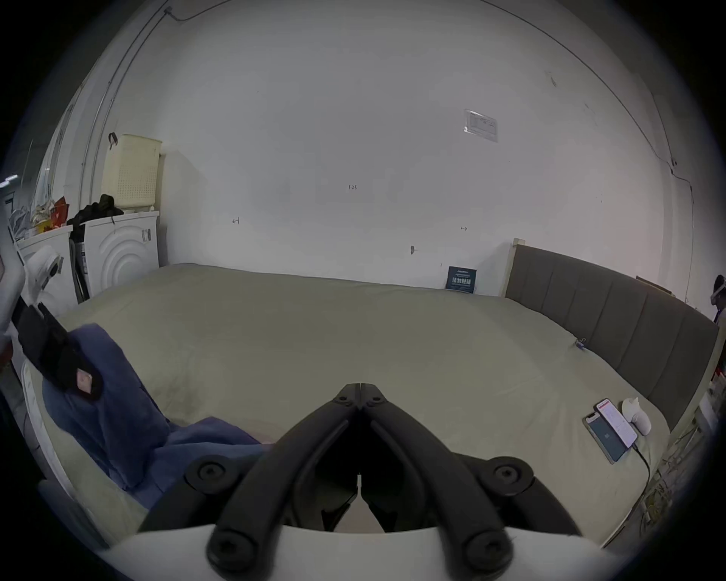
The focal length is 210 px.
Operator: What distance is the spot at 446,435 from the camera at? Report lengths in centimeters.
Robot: Approximately 26.5 centimeters
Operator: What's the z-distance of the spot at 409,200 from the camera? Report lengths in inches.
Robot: Approximately 39.7 inches
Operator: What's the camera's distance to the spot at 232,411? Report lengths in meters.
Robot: Approximately 0.260 meters
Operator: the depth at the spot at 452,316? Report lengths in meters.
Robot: Approximately 0.729 meters
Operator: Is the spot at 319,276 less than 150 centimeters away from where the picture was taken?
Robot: Yes
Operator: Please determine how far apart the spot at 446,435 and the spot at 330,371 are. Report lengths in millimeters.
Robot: Approximately 241 millimeters
